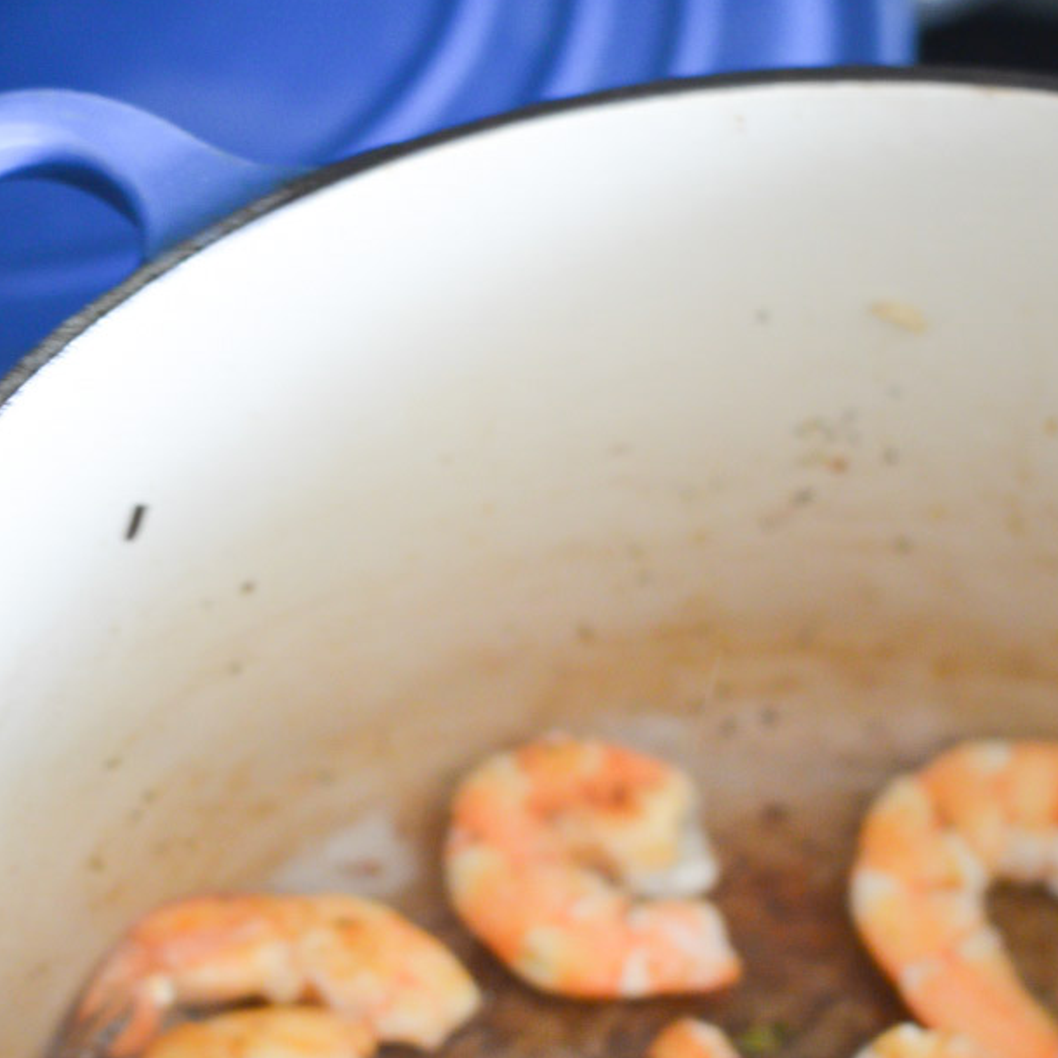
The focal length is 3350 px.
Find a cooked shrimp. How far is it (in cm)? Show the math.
Pixel: (273, 970)
Edge pixels: (89, 984), (461, 961)
Apparent span = sqrt((461 - 89)^2 + (984 - 961)^2) = 373 px
Actual span: about 5.7 cm
Depth = focal length * actual span / apparent span = 3350 * 5.7 / 373 = 51.2 cm
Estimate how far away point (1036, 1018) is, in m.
0.509
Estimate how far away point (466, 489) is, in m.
0.530
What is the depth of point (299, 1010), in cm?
50.4
